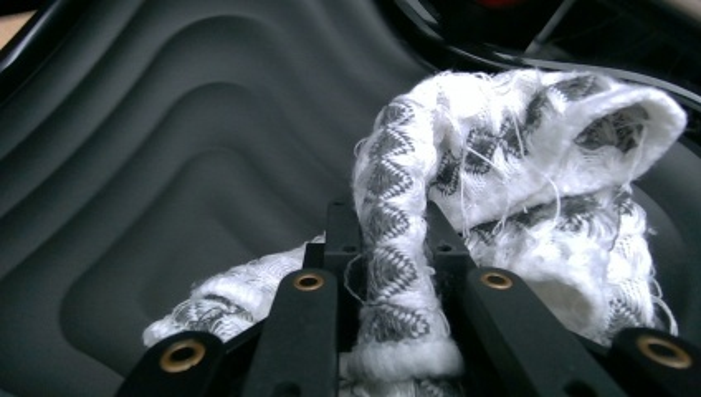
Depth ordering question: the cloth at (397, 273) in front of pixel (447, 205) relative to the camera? Yes.
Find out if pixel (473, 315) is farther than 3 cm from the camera Yes.
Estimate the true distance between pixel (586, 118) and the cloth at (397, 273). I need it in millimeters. 63 mm.
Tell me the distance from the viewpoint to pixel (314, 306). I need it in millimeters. 64 mm.
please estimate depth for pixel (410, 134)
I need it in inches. 3.5 in.
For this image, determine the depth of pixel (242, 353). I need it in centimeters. 6.5 cm.
